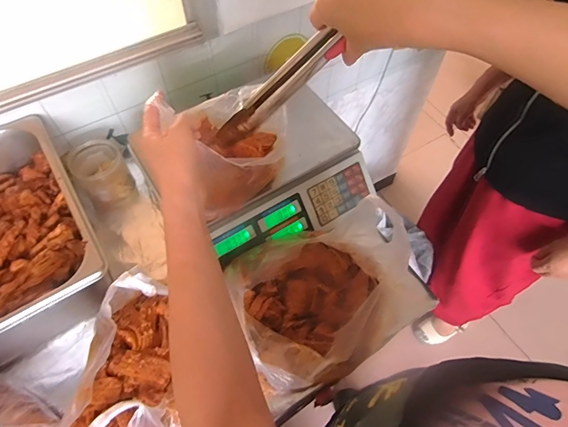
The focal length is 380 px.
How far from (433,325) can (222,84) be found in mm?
1103

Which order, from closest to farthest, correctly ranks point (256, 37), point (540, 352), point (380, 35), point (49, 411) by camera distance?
point (380, 35) < point (49, 411) < point (256, 37) < point (540, 352)

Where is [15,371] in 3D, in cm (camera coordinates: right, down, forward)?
(-38.8, 22.8, 54.7)

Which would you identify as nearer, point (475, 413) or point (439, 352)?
point (475, 413)

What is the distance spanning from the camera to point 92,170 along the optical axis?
26.37 inches

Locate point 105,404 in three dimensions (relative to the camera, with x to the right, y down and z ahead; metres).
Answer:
(-0.211, 0.226, 0.447)

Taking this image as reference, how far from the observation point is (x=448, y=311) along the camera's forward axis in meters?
1.218

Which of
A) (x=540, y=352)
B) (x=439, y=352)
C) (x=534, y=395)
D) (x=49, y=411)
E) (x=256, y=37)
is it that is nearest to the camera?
(x=534, y=395)

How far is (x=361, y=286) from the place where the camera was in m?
0.559

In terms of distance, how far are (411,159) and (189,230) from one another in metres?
1.698

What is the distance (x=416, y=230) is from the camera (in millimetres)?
1186

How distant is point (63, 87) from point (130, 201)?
21.3 cm

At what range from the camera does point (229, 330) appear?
32.6 centimetres

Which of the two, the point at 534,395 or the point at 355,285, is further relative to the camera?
the point at 355,285

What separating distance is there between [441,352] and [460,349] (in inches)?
3.73

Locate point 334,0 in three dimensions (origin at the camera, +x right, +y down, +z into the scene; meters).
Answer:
(0.042, -0.179, 0.318)

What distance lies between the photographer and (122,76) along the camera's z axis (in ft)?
2.098

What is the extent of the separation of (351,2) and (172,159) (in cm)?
21.1

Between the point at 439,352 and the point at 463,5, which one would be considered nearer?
the point at 463,5

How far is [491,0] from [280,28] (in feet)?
1.678

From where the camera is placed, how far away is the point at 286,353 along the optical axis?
1.621ft

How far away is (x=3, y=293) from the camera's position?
0.478 metres

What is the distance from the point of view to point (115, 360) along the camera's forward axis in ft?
1.540
